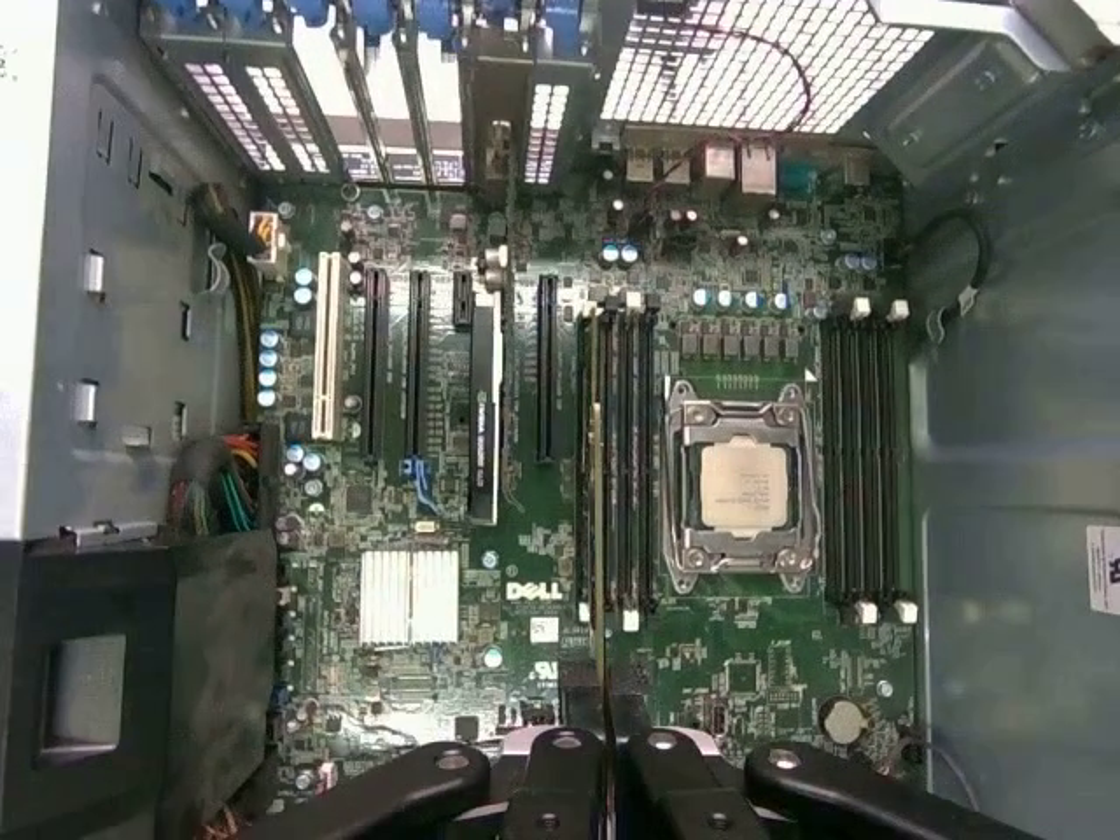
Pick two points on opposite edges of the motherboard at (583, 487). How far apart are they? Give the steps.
Real size ≈ 30.5 cm
Edge pixels: (281, 498), (905, 476)
Apparent size = √((905 − 281)² + (498 − 476)²) = 624 px
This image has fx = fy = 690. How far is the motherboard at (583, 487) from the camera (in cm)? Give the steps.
Depth = focal length × real size ÷ apparent size = 690 × 30.5 ÷ 624 = 33.7 cm
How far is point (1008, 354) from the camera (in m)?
0.291
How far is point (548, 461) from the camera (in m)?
0.324
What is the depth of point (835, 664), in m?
0.339
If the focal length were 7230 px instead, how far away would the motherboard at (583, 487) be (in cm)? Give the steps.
Depth = focal length × real size ÷ apparent size = 7230 × 30.5 ÷ 624 = 353.4 cm
